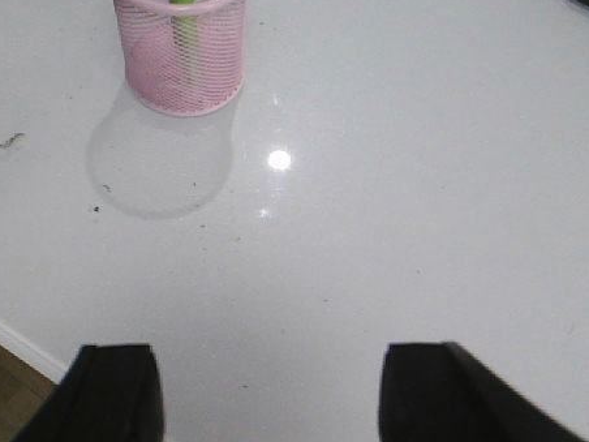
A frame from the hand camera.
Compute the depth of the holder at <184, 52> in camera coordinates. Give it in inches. 14.5
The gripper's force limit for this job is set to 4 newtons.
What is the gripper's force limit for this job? The gripper's force limit is 4 newtons.
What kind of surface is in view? It is a shiny white tabletop with a few small dark marks on it.
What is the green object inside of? The pink mesh cup
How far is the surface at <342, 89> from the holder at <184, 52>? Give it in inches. 4.9
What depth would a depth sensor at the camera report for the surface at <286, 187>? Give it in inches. 16.0
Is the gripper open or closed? The gripper is open, with a wide gap between its two black fingers.
